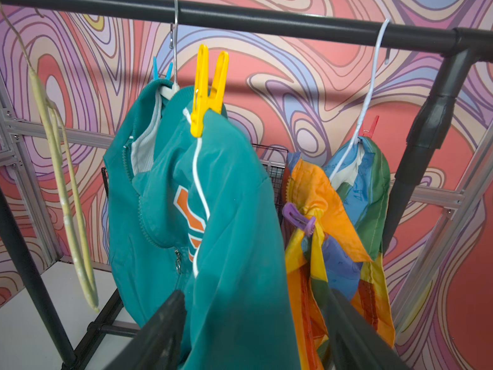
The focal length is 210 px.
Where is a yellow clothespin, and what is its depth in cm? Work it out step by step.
Pixel: (204, 102)
Endpoints: (194, 90), (223, 93)
Span in pixels = √((223 − 194)² + (93 − 90)²) = 29 px
Physical span ≈ 2.0 cm
Distance from the camera = focal length × physical span ÷ span in pixels = 210 × 2.0 ÷ 29 = 14.5 cm
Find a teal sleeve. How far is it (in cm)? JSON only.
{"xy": [244, 296], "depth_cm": 10.3}
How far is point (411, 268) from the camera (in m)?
0.605
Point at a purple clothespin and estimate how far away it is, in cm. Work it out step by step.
Pixel: (292, 214)
Endpoints: (284, 206), (314, 228)
Span in pixels = √((314 − 284)² + (228 − 206)²) = 37 px
Physical span ≈ 3.0 cm
Distance from the camera = focal length × physical span ÷ span in pixels = 210 × 3.0 ÷ 37 = 17.0 cm
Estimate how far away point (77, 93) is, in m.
0.558
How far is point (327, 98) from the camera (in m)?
0.478
